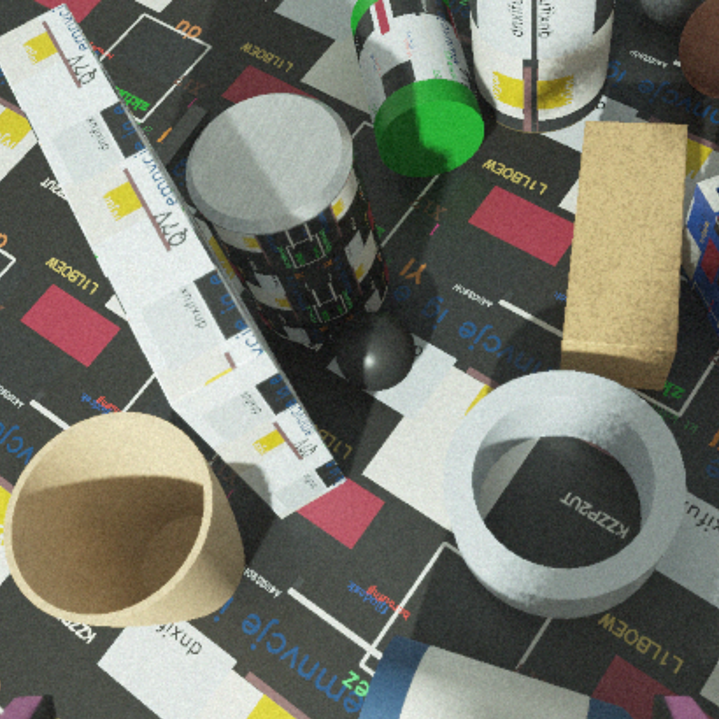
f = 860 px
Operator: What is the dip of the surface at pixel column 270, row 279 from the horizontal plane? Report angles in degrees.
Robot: 90
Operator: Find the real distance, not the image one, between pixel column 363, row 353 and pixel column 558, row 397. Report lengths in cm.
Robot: 9
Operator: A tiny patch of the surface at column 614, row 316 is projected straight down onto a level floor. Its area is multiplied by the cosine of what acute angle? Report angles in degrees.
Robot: 0
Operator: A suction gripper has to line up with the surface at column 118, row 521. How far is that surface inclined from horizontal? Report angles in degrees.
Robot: 78
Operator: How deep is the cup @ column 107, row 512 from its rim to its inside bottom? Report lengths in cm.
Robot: 9
